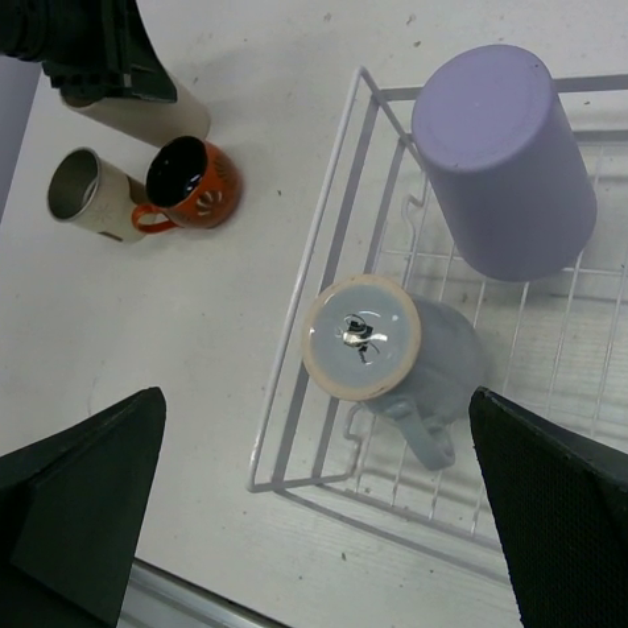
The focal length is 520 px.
In the left-right direction, the lavender tumbler seen at <494, 137> is displaced from the claw by 7.5 centimetres right.
The axial distance from the jaws to the dish rack seen at <611, 348> is 12.0 centimetres.
The orange-red mug seen at <199, 198> lies roughly 35.2 centimetres from the fingertips.
